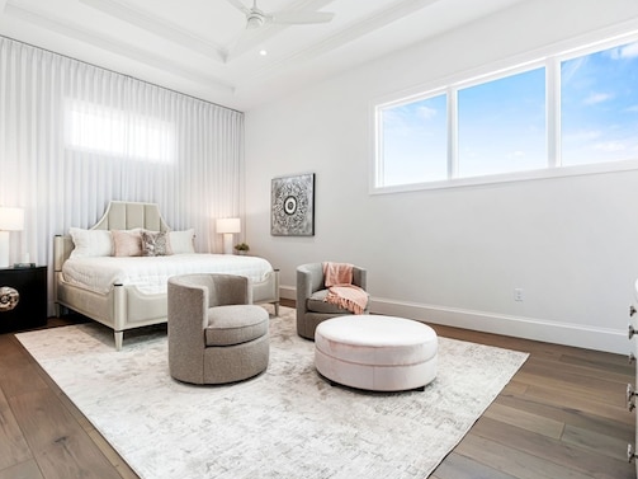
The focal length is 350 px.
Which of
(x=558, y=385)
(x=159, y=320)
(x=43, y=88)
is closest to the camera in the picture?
(x=558, y=385)

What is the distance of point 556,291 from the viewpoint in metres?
3.37

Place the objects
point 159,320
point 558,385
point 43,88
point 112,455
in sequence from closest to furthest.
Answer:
point 112,455
point 558,385
point 159,320
point 43,88

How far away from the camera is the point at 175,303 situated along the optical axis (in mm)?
2333

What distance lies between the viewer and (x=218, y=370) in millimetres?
2278

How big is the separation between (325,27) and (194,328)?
3.55 m

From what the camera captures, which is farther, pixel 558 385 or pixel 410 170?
pixel 410 170

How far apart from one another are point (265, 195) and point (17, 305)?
3662mm

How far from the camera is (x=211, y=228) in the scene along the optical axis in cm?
593

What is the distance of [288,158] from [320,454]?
4659 millimetres

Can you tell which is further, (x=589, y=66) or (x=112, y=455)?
(x=589, y=66)

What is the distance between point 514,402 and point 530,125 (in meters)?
2.70

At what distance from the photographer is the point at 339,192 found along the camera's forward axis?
4.98m

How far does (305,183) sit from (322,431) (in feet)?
13.1

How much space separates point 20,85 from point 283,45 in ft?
10.3

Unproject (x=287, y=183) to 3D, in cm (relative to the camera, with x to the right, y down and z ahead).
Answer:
(-53, -90, 560)

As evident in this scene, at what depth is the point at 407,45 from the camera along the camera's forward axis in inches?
166

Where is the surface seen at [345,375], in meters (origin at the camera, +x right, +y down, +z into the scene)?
(0.16, 0.87, 2.26)

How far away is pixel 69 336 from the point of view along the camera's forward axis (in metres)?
3.34

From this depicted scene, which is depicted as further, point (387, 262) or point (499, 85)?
point (387, 262)

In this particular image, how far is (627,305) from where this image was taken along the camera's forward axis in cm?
306

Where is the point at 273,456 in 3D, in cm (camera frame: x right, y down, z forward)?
(-21, 99, 158)

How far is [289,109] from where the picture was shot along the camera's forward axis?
5623 millimetres
